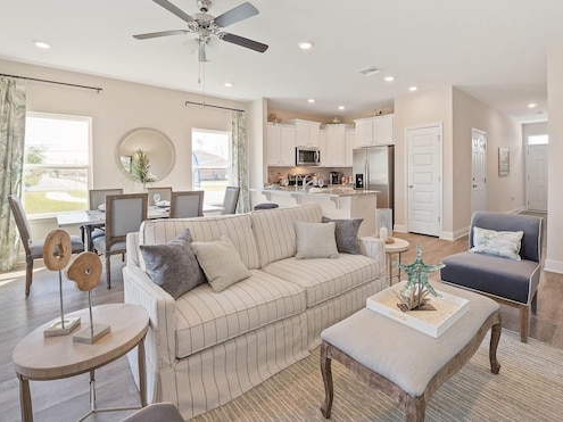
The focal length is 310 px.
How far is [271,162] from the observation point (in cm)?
680

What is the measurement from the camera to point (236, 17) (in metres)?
2.47

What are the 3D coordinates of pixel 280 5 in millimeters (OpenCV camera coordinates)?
(-8, -1844, 2806)

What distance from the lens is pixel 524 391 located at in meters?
1.71

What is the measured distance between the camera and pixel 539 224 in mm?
2606

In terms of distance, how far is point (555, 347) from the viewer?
2.12m

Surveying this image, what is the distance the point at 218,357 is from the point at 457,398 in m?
1.32

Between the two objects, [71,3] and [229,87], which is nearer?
[71,3]

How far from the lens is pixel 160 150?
547cm

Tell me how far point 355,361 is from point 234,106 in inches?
231

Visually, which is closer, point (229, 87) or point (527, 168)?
point (229, 87)

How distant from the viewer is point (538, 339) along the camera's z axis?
2.24 metres

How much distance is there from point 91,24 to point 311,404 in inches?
154

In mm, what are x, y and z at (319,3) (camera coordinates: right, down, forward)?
(338, -1853, 2796)

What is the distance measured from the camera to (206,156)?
6.15m

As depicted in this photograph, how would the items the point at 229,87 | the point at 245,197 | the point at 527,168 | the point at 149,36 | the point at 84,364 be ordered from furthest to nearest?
the point at 527,168 → the point at 245,197 → the point at 229,87 → the point at 149,36 → the point at 84,364

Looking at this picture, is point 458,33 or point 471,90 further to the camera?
point 471,90

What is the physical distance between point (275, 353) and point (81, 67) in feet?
15.6

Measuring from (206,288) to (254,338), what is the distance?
44cm

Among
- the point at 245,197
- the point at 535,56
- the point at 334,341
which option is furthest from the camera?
the point at 245,197

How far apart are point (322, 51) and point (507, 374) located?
370 centimetres

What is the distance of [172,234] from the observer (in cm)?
221

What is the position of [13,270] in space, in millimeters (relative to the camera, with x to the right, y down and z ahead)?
(-3492, 771, 4164)
